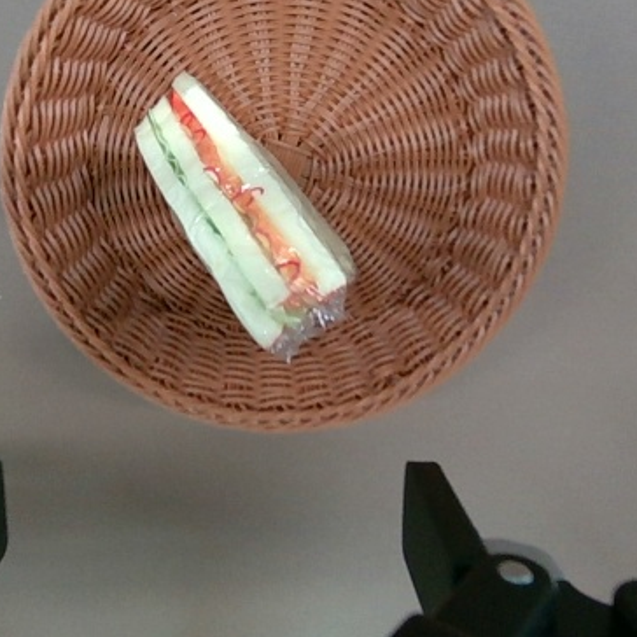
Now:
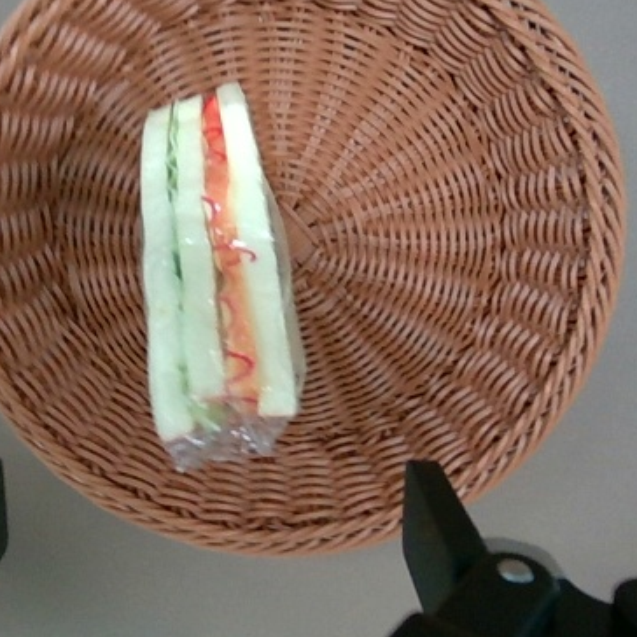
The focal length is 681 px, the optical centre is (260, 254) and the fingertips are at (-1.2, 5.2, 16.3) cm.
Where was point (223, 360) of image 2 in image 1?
[278, 272]
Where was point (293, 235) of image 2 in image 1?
[288, 159]
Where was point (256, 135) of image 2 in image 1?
[237, 89]
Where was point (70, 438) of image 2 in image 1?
[213, 394]
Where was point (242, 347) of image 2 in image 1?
[285, 256]
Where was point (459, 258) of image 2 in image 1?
[435, 153]
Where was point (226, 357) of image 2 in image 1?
[279, 269]
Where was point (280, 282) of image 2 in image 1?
[289, 196]
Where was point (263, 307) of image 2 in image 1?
[286, 220]
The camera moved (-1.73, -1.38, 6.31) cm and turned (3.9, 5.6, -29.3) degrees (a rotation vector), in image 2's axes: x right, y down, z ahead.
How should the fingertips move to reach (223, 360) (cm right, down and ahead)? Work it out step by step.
Match in image 1: (278, 272)
Lens distortion: small
Without the rotation = (278, 272) rotated by (-3.9, -5.6, 29.3) degrees = (191, 307)
Shift in y = 307 - 360 = -53 px
Pixels from centre = 307 - 254 = 53 px
Depth = (focal length · move down - pixels from centre · move ahead) / shift = (681 · (-1.38) - 53 · 6.31) / (-53) = (-939.78 - 334.43) / (-53) = -1274.21 / (-53) = 24.0 cm
Right of the camera = (x - centre x) · depth / focal length = (223 - 260) · 24.0 / 681 = -1.3 cm
Down from the camera = (y - centre y) · depth / focal length = (360 - 254) · 24.0 / 681 = 3.7 cm
From the fingertips = (right, down, depth) - fingertips = (-1.3, 3.7, 24.0) - (-1.2, 5.2, 16.3) = (-0.1, -1.5, 7.7) cm
If I closed now, would that point be between the fingertips? no
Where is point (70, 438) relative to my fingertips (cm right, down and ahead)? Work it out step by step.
Match in image 1: (213, 394)
Lens distortion: small
Without the rotation = (213, 394) rotated by (-3.9, -5.6, 29.3) degrees = (70, 384)
Shift in y = 384 - 438 = -54 px
Pixels from centre = 384 - 254 = 130 px
Depth = (focal length · move down - pixels from centre · move ahead) / shift = (681 · (-1.38) - 130 · 6.31) / (-54) = (-939.78 - 820.3) / (-54) = -1760.08 / (-54) = 32.6 cm
Right of the camera = (x - centre x) · depth / focal length = (70 - 260) · 32.6 / 681 = -9.1 cm
Down from the camera = (y - centre y) · depth / focal length = (438 - 254) · 32.6 / 681 = 8.8 cm
From the fingertips = (right, down, depth) - fingertips = (-9.1, 8.8, 32.6) - (-1.2, 5.2, 16.3) = (-7.9, 3.6, 16.3) cm
If I closed now, would that point be between the fingertips? no
